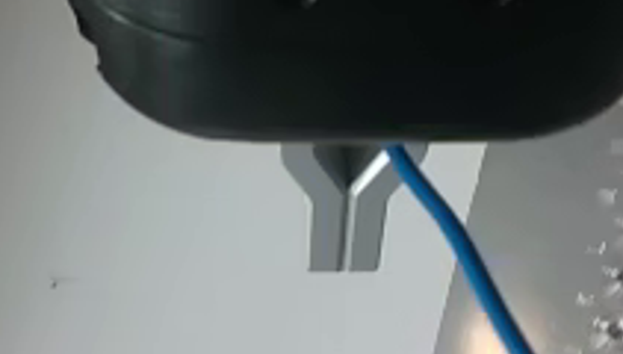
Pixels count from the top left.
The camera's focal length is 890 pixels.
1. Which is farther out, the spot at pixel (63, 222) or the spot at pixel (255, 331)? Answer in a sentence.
That's the spot at pixel (63, 222).
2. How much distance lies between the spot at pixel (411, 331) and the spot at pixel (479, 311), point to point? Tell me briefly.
approx 2.5 feet
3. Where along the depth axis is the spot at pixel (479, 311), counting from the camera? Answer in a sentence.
The depth is 1.1 feet.
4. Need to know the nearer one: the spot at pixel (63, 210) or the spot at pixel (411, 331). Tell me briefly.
Looks like the spot at pixel (411, 331).
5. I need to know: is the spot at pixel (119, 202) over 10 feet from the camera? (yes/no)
no
